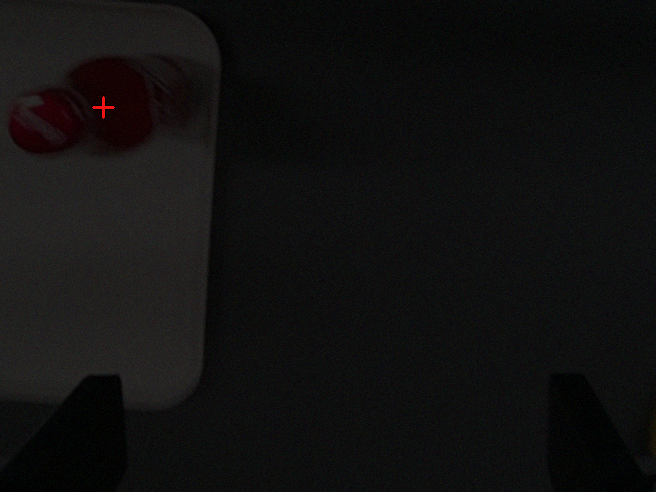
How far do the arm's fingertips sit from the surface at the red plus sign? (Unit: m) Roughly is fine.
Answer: roughly 0.22 m
